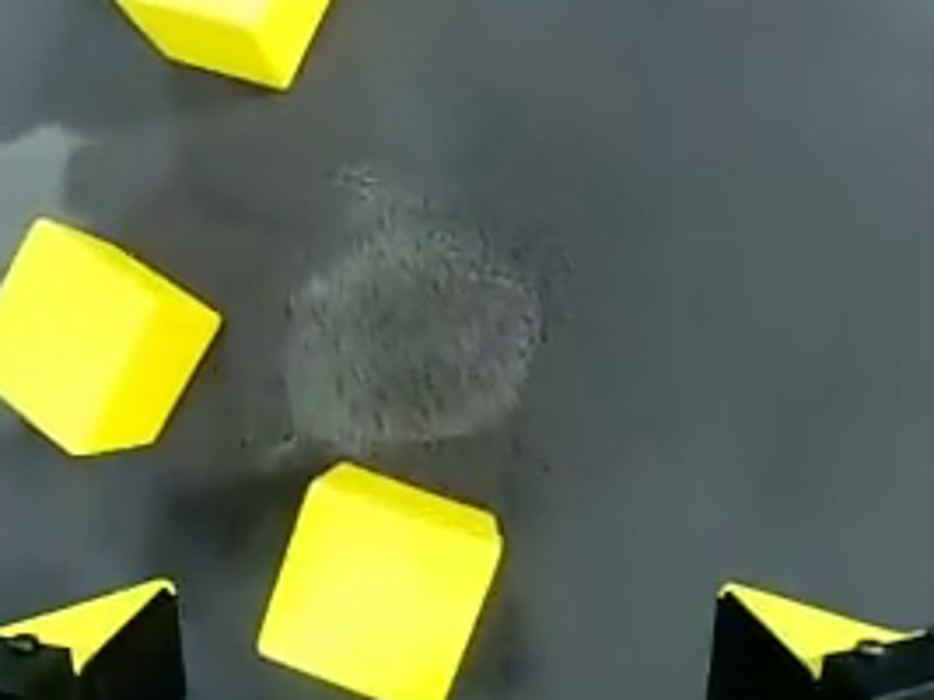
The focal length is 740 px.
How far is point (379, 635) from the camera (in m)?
0.11
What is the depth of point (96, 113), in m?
0.14
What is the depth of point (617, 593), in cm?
13.3
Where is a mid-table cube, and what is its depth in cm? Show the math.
Pixel: (379, 593)
Opposite edges: (285, 555), (477, 622)
Size in the image = √((477 - 285)² + (622 - 555)²) = 203 px
Actual size ≈ 3.1 cm
Depth = focal length × actual size / size in the image = 740 × 3.1 / 203 = 11.3 cm
